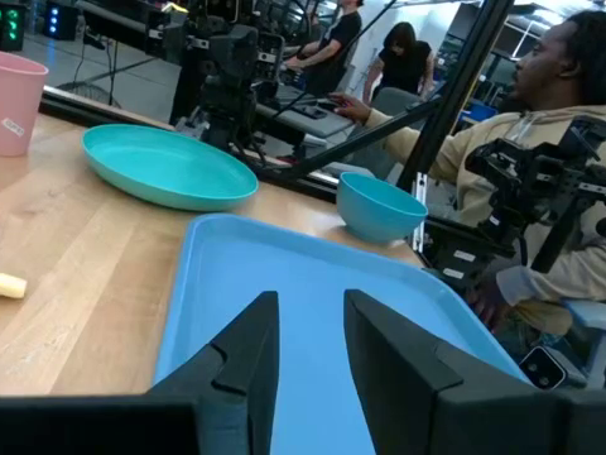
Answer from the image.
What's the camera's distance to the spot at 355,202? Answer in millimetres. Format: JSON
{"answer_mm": 626}

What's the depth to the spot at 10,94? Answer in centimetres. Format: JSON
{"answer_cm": 44.2}

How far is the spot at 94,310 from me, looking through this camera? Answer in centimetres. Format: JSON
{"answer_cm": 31.2}

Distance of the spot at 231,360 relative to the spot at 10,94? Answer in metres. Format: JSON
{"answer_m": 0.527}

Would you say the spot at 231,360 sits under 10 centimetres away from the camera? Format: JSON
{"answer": true}

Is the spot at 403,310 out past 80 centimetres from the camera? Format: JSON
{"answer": false}

